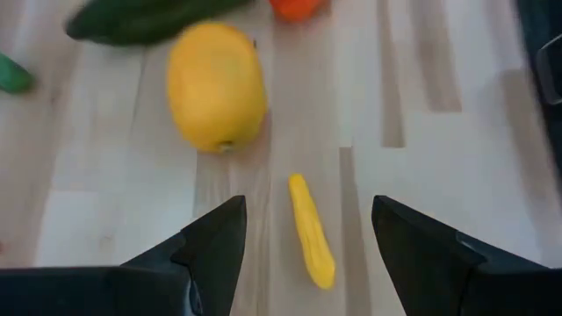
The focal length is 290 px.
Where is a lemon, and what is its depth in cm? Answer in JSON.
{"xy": [216, 86], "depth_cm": 13.4}
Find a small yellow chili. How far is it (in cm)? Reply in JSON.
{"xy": [311, 229], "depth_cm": 15.6}
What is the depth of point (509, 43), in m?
0.206
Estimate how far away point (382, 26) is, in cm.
20.7
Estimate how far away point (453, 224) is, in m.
0.172
